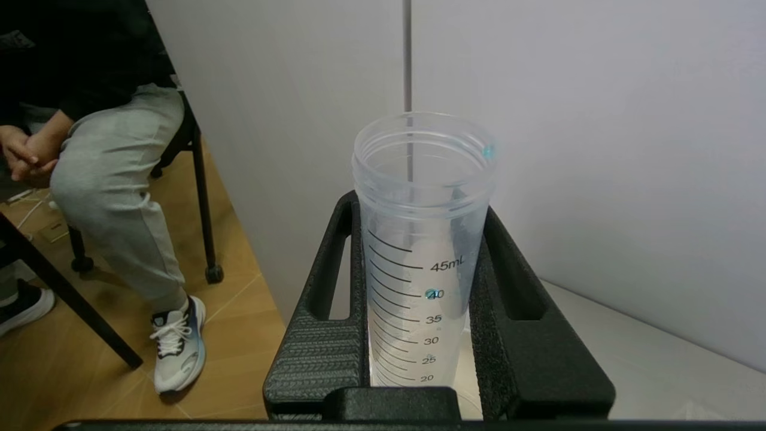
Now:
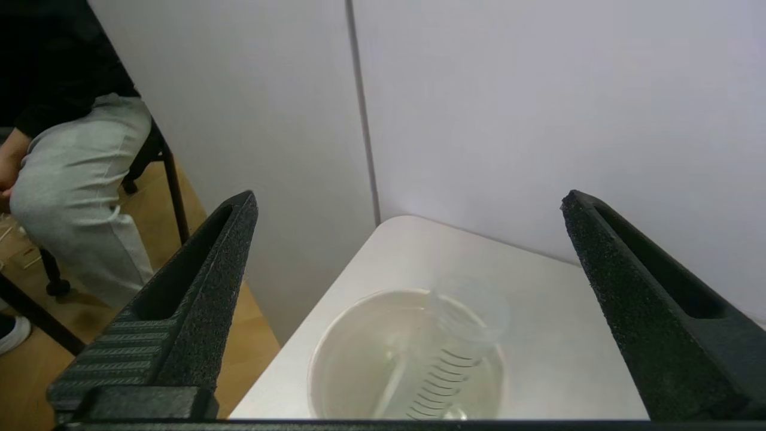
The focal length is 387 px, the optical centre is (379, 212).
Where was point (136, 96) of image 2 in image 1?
[173, 87]
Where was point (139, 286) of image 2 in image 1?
[162, 272]
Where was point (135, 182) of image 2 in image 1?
[163, 169]
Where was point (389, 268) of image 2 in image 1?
hidden
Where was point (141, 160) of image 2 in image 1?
[172, 149]
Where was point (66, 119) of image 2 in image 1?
[107, 106]
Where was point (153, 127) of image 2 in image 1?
[186, 117]
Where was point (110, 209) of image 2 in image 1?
[141, 196]
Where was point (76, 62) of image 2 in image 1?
[122, 53]
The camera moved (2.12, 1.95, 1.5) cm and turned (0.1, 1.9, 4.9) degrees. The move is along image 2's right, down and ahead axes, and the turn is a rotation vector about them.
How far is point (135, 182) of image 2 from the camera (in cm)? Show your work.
Match in image 1: (163, 169)
Lens distortion: small
Corrected for the turn = (163, 169) rotated by (-0.1, -1.9, -4.9) degrees = (143, 188)
Parallax in x = 143 − 135 = 8 px, too small to triangulate
Depth ≈ 181.0 cm
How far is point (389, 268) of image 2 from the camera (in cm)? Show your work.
Match in image 1: hidden, so can't triangulate
Depth ≈ 34.5 cm
